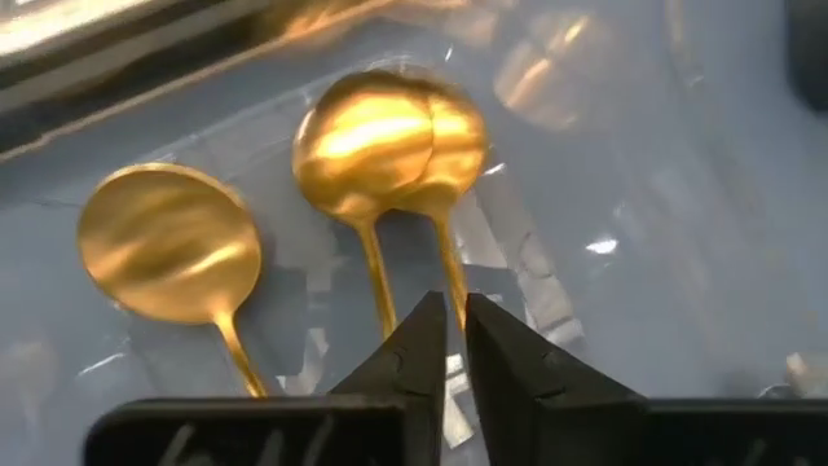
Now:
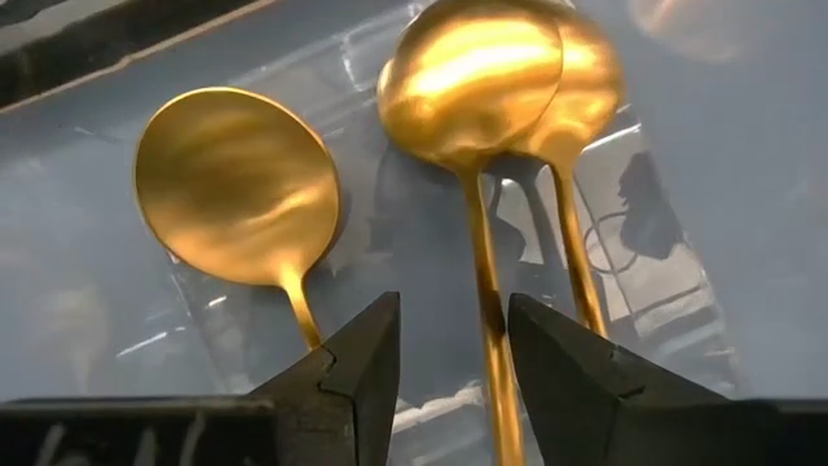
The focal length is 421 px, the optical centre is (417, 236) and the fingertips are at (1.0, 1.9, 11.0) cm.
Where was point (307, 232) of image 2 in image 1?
[235, 278]
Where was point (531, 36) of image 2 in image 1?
[409, 111]
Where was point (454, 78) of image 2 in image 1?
[352, 146]
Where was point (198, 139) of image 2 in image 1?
[137, 211]
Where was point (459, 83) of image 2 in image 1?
[356, 150]
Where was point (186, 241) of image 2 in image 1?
[130, 292]
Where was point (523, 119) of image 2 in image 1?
[405, 179]
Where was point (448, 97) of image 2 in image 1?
[347, 162]
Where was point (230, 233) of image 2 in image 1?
[169, 284]
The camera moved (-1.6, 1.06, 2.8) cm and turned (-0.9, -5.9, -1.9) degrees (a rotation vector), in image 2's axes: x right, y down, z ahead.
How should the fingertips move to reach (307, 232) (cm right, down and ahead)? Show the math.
In image 1: (235, 278)
Lens distortion: small
With the camera's turn undone = (235, 278) rotated by (0.9, 5.9, 1.9) degrees = (284, 265)
Disparity in y = 265 - 232 = 33 px
Pixels from centre = 265 - 236 = 29 px
Depth = (focal length * move down - pixels from centre * move ahead) / disparity = (421 * 1.06 - 29 * 2.8) / 33 = (446.26 - 81.2) / 33 = 365.06 / 33 = 11.1 cm
Right of the camera = (x - centre x) * depth / focal length = (307 - 417) * 11.1 / 421 = -2.9 cm
Down from the camera = (y - centre y) * depth / focal length = (232 - 236) * 11.1 / 421 = -0.1 cm
Offset = (right, down, depth) - fingertips = (-2.9, -0.1, 11.1) - (1.0, 1.9, 11.0) = (-3.9, -2.0, 0.1) cm
Between the fingers? no
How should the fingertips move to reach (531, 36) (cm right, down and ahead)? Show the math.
In image 1: (409, 111)
Lens distortion: small
With the camera's turn undone = (409, 111) rotated by (0.9, 5.9, 1.9) degrees = (457, 104)
Disparity in x = 457 - 531 = -74 px
Pixels from centre = 457 - 417 = 40 px
Depth = (focal length * move right - pixels from centre * move ahead) / disparity = (421 * (-1.6) - 40 * 2.8) / (-74) = (-673.6 - 112) / (-74) = -785.6 / (-74) = 10.6 cm
Right of the camera = (x - centre x) * depth / focal length = (531 - 417) * 10.6 / 421 = 2.9 cm
Down from the camera = (y - centre y) * depth / focal length = (36 - 236) * 10.6 / 421 = -5.0 cm
Offset = (right, down, depth) - fingertips = (2.9, -5.0, 10.6) - (1.0, 1.9, 11.0) = (1.9, -6.9, -0.4) cm
Between the fingers? no
